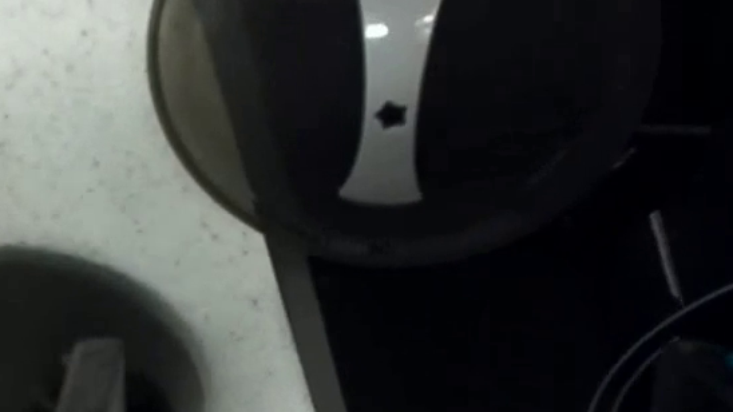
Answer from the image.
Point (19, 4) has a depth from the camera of 9.0 inches.
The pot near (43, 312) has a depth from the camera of 10.3 inches.
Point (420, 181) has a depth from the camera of 10.0 inches.
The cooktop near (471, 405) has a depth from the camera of 12.3 inches.
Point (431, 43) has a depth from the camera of 9.0 inches.
